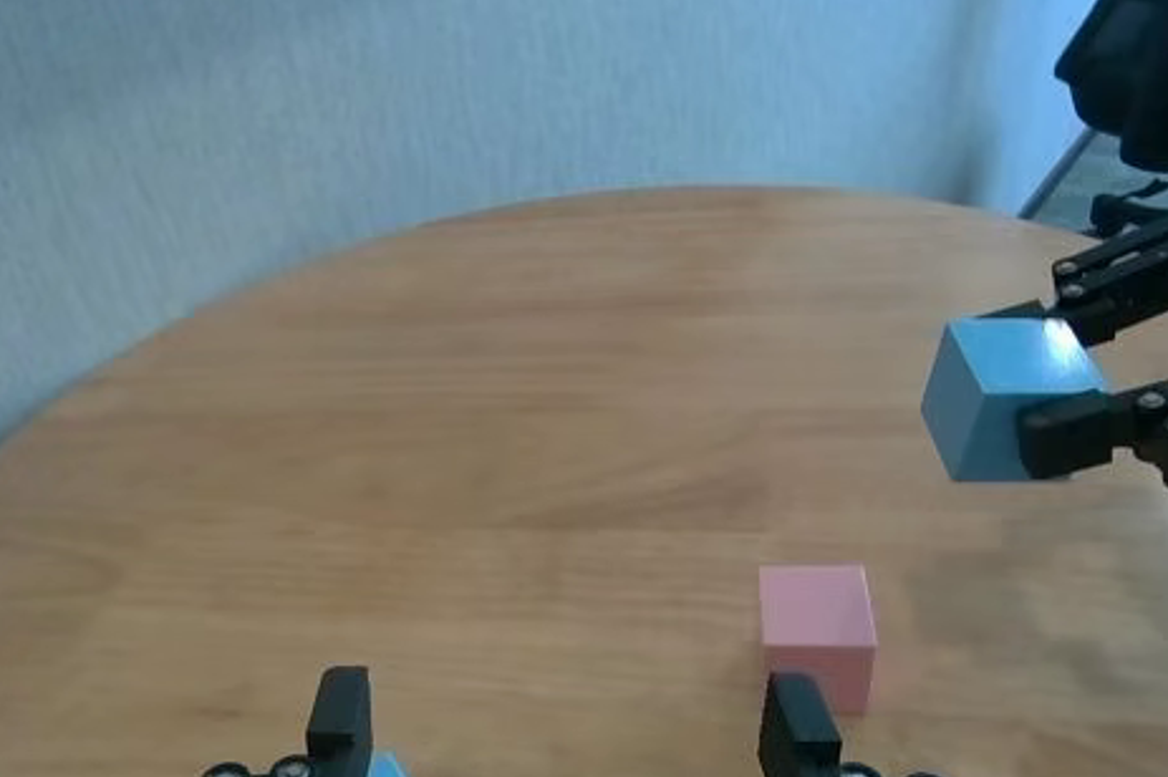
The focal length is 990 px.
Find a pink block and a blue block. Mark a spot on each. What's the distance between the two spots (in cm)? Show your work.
Pink block: at (816, 604), depth ~ 27.9 cm
Blue block: at (1002, 364), depth ~ 24.0 cm
Gap across the image ~ 7.3 cm
Depth gap = 27.9 - 24.0 = 3.9 cm
Straight-line distance = sqrt(gap across the image**2 + depth gap**2) = sqrt(7.3**2 + 3.9**2) = 8.3 cm
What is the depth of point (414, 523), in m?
0.378
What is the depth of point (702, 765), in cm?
27.6
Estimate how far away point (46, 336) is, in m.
0.490
